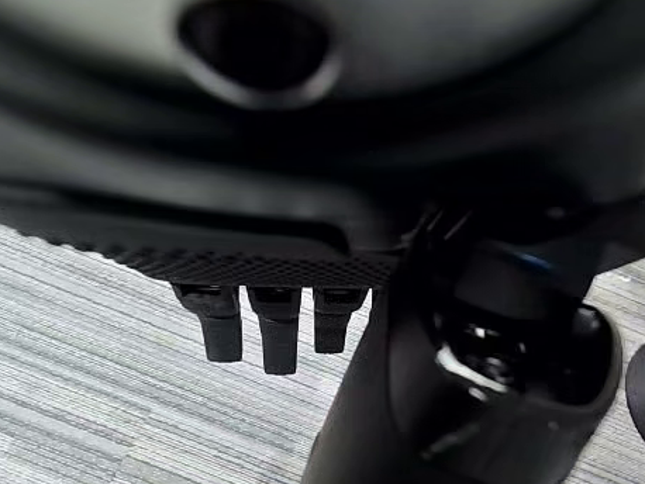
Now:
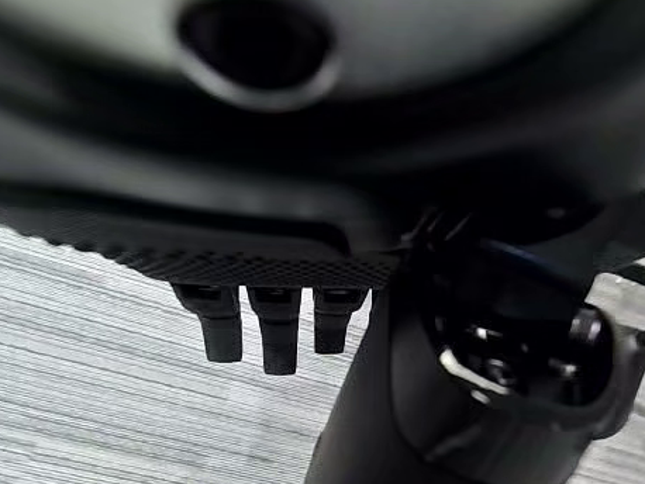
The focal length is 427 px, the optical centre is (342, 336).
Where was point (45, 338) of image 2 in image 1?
[166, 315]
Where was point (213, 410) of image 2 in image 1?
[304, 398]
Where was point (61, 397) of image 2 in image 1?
[175, 370]
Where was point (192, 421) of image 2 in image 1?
[284, 406]
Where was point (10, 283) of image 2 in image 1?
hidden
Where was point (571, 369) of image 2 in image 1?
on the gripper
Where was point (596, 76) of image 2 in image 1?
on the gripper
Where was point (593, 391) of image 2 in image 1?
on the gripper
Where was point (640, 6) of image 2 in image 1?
on the gripper
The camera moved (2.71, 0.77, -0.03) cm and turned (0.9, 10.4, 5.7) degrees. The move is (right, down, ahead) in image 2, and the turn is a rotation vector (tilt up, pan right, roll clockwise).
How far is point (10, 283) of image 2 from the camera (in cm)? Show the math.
In image 1: hidden, so can't triangulate
Depth by eye ≈ 59.4 cm
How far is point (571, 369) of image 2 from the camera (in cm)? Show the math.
In image 1: it moves with the camera, so can't triangulate
Depth by eye ≈ 6.6 cm
